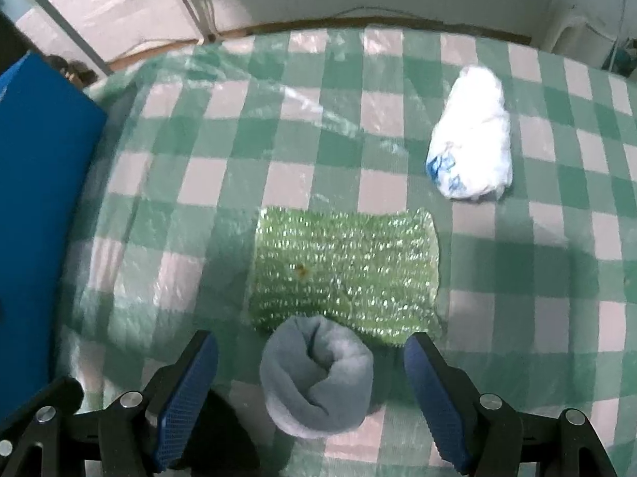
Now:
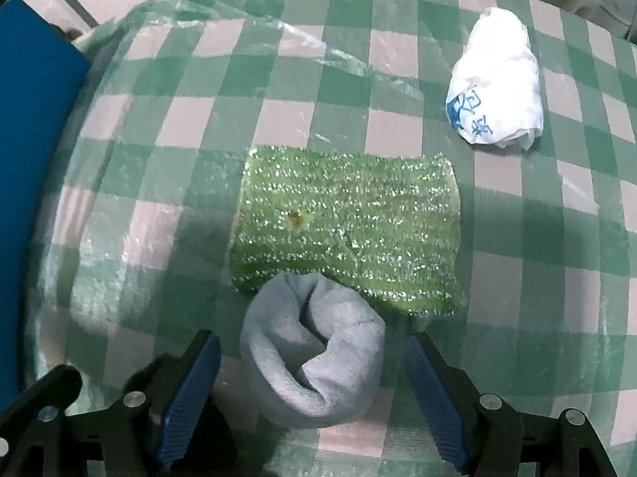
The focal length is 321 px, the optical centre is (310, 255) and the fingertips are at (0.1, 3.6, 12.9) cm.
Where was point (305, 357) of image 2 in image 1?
[312, 382]
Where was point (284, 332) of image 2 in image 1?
[295, 363]
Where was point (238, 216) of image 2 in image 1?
[254, 269]
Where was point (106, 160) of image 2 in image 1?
[133, 215]
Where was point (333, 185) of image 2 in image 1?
[331, 242]
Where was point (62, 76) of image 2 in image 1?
[82, 129]
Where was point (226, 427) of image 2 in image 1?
[250, 443]
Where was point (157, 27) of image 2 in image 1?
[169, 86]
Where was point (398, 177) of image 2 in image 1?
[385, 232]
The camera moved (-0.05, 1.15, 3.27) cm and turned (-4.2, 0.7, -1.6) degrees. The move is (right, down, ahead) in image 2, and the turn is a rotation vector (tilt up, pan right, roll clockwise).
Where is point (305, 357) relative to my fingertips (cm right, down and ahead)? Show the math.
Same point in image 1: (312, 382)
Lens distortion: small
Corrected for the turn = (312, 382) rotated by (4.2, -0.7, 1.6) degrees = (305, 355)
Disparity in y = 355 - 357 = -2 px, too small to triangulate
Depth ≈ 10.7 cm
Right of the camera = (x - centre x) * depth / focal length = (305 - 310) * 10.7 / 321 = -0.2 cm
Down from the camera = (y - centre y) * depth / focal length = (357 - 255) * 10.7 / 321 = 3.4 cm
From the fingertips = (right, down, depth) - fingertips = (-0.2, 3.4, 10.7) - (0.1, 3.6, 12.9) = (-0.3, -0.2, -2.2) cm
Between the fingers? yes
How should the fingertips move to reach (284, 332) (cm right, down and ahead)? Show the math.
Same point in image 1: (295, 363)
Lens distortion: small
Corrected for the turn = (295, 363) rotated by (4.2, -0.7, 1.6) degrees = (289, 337)
Disparity in x = 289 - 284 = 5 px, too small to triangulate
Depth ≈ 11.0 cm
Right of the camera = (x - centre x) * depth / focal length = (284 - 310) * 11.0 / 321 = -0.9 cm
Down from the camera = (y - centre y) * depth / focal length = (332 - 255) * 11.0 / 321 = 2.6 cm
From the fingertips = (right, down, depth) - fingertips = (-0.9, 2.6, 11.0) - (0.1, 3.6, 12.9) = (-1.0, -1.0, -1.9) cm
Between the fingers? maybe
